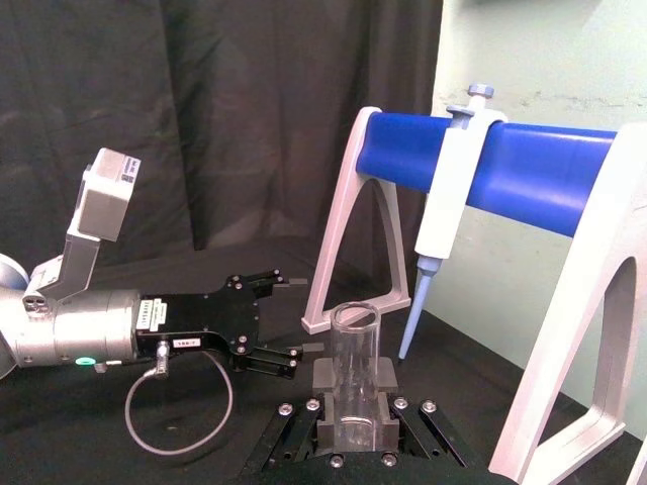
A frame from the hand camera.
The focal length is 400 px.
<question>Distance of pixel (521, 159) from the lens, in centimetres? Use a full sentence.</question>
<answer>Pixel (521, 159) sits 28.7 centimetres from the camera.</answer>
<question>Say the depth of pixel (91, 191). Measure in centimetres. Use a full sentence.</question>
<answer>The distance from the camera to pixel (91, 191) is 21.9 centimetres.</answer>
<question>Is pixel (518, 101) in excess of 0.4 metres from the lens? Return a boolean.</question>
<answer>true</answer>
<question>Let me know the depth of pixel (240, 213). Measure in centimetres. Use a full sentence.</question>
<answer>The camera sees pixel (240, 213) at a depth of 79.3 centimetres.</answer>
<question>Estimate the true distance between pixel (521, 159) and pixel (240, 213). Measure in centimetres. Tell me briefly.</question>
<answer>Straight-line distance, pixel (521, 159) to pixel (240, 213): 59.2 centimetres.</answer>
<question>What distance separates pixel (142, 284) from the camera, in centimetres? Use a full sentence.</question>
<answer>From the viewpoint of this photo, pixel (142, 284) is 63.7 centimetres away.</answer>
